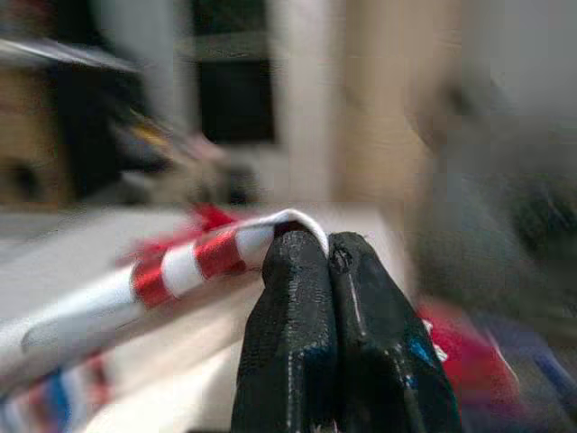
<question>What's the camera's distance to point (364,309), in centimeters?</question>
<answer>6.3</answer>
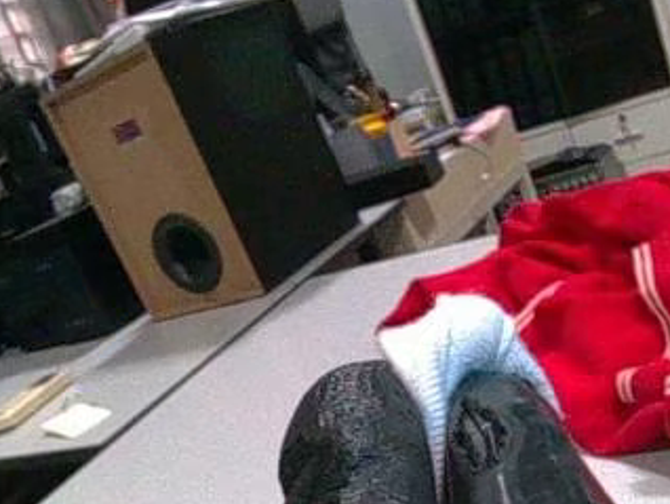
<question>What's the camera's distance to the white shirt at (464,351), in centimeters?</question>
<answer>8.7</answer>
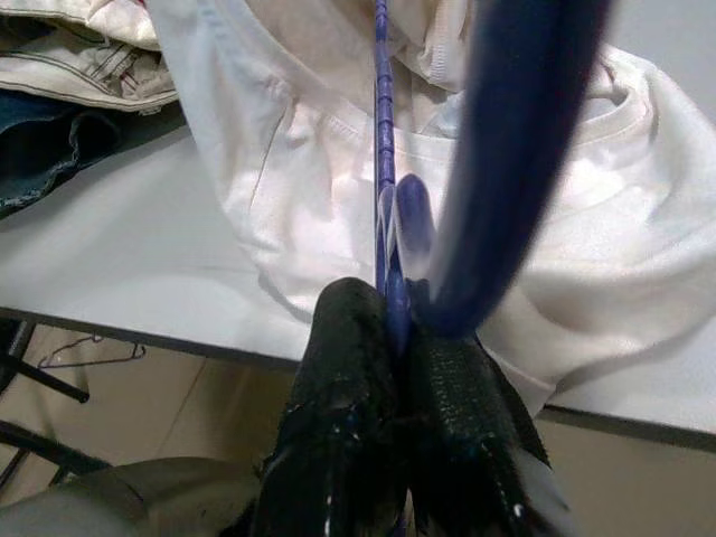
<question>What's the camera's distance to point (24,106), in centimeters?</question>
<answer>31.3</answer>
